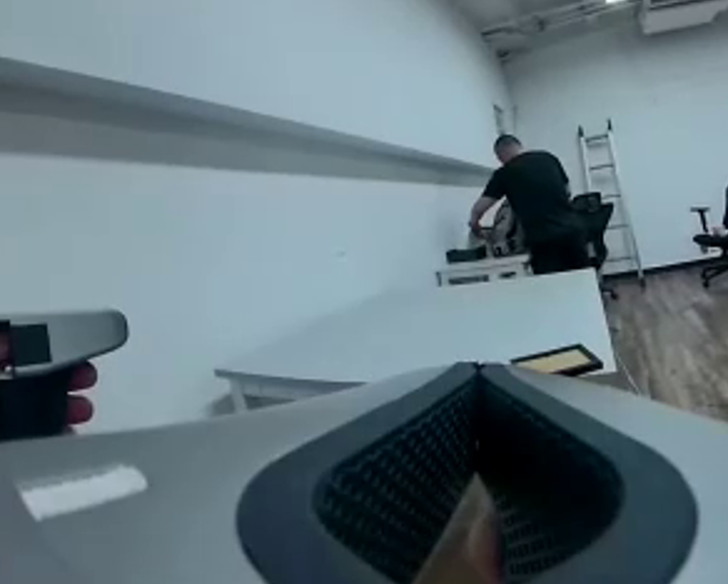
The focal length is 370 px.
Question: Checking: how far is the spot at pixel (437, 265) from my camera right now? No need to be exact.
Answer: ~93 in.

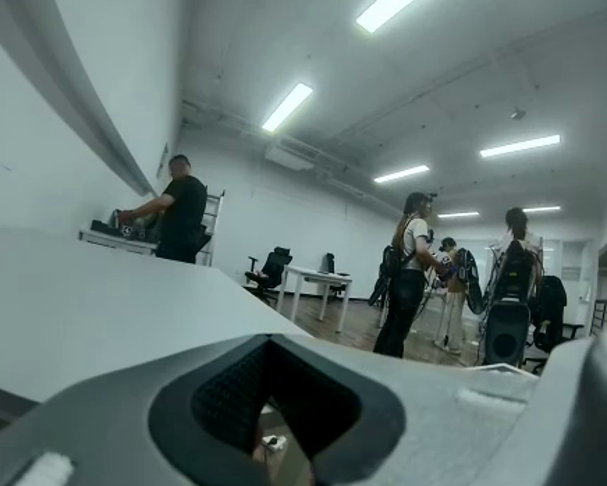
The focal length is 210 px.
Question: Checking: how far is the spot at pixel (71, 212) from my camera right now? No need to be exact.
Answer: ~33 in.

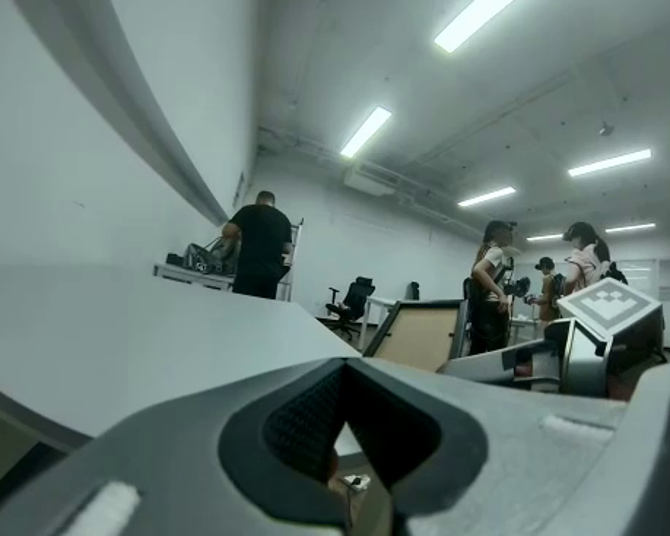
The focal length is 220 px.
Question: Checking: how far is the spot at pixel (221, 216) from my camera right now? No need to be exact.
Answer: ~110 in.

